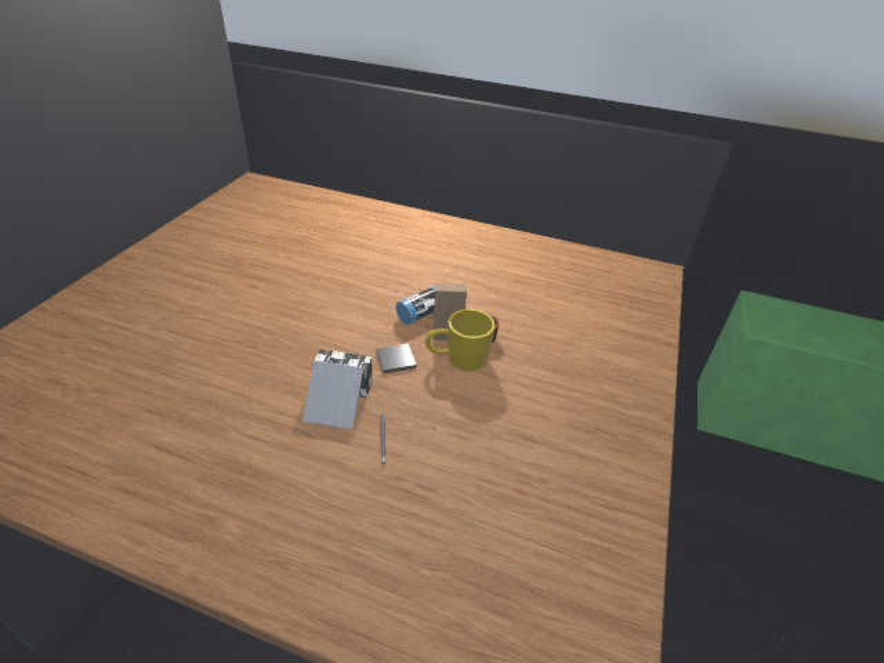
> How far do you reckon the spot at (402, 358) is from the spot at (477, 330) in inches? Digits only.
5.9
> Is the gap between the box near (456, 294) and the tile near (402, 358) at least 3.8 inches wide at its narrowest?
no
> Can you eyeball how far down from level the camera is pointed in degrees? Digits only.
40
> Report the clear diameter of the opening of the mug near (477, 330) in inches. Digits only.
2.9
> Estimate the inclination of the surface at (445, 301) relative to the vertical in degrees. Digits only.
0
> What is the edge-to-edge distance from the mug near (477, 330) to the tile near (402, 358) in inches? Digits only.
1.3
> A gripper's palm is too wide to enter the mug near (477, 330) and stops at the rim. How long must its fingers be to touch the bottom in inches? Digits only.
3.0
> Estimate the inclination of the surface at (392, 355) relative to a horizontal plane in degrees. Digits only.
0
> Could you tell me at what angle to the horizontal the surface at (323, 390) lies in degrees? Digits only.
40
